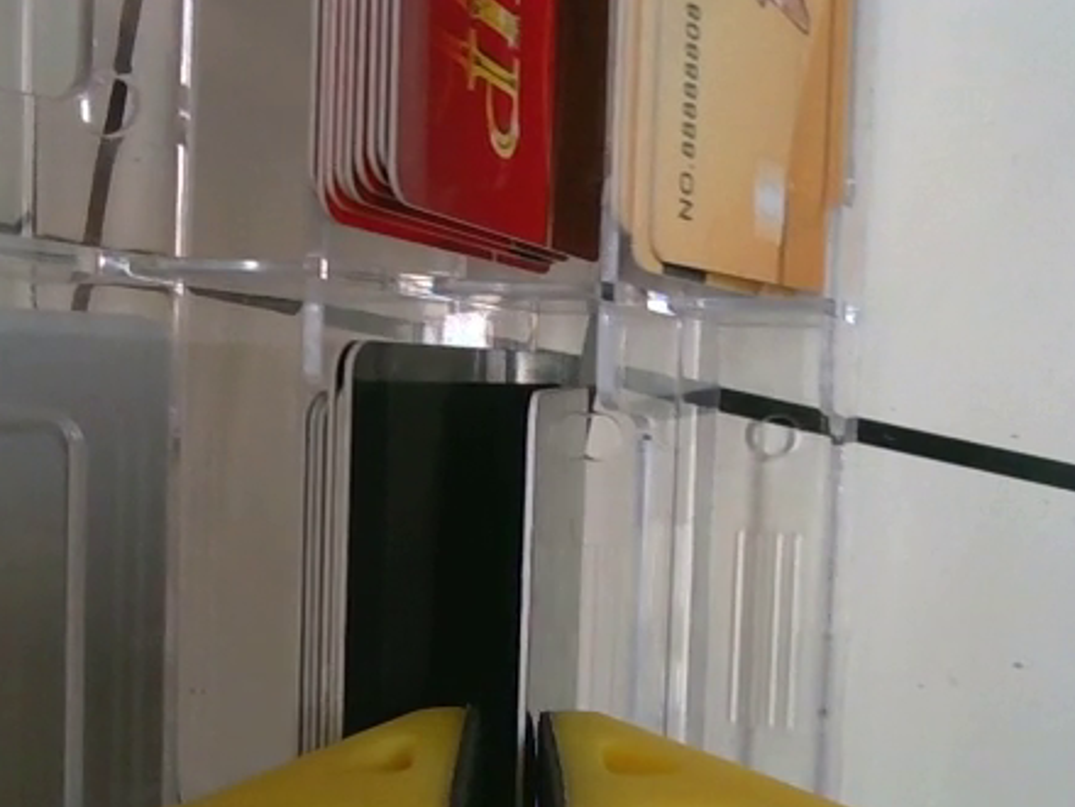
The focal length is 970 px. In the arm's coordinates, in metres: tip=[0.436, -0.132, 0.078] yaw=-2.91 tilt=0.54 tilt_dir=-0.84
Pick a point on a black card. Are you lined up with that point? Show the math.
Black card: at (431, 549)
Going straight down, the gripper lands at: (510, 756)
Gap right in the picture ≈ -0.006 m
Gap up in the picture ≈ 0.021 m
Picture right, in the arm's axes = (cos(yaw), sin(yaw)) = (cos(-2.91), sin(-2.91)) = (-0.973, -0.230)
Picture up, in the arm's axes = (-sin(yaw), cos(yaw)) = (0.230, -0.973)
Move = gap right × picture right + gap up × picture up = -0.006 × (-0.973, -0.230) + 0.021 × (0.230, -0.973) = (0.011, -0.019) m
New position = tip + move = (0.436, -0.132) + (0.011, -0.019) = (0.447, -0.151) m
Distance to move = √(0.011² + (-0.019)²) = 0.022 m
Lined up (within 0.02 m)? 0.022 ≥ 0.02, so no
